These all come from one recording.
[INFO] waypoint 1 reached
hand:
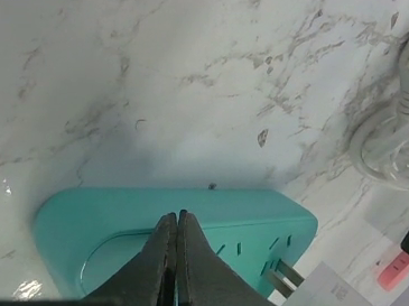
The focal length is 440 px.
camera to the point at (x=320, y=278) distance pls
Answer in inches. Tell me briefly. 8.0 in, roughly.
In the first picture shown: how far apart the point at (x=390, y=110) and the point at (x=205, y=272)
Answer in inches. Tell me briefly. 8.6 in or so.
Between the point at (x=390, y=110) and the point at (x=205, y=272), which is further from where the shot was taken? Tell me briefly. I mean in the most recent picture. It would be the point at (x=390, y=110).
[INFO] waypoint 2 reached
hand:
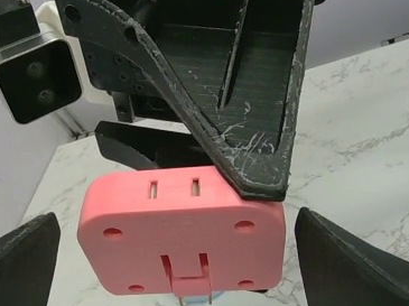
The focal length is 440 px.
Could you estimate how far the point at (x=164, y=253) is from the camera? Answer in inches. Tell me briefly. About 5.4 in from the camera.
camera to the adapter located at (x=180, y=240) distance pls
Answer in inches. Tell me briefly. It's about 5.3 in away.
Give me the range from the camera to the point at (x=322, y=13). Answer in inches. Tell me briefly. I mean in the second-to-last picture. I'd say 7.3 in.
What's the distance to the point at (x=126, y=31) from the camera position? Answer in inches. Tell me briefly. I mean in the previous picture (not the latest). The point at (x=126, y=31) sits about 5.2 in away.
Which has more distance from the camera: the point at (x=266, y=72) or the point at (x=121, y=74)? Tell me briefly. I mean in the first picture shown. My answer is the point at (x=266, y=72).
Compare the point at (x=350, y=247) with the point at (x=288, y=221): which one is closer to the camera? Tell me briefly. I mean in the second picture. The point at (x=350, y=247) is nearer the lens.
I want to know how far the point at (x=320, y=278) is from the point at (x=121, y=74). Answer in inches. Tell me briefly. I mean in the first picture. roughly 5.2 in
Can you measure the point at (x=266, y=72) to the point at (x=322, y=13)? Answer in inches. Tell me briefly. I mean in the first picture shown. I'd say 1.3 in.
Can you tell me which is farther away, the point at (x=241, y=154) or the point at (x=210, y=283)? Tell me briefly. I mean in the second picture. The point at (x=210, y=283) sits farther back.
